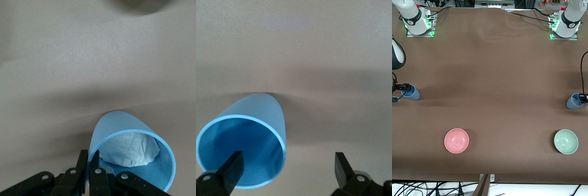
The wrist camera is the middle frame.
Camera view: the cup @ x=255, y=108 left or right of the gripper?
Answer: left
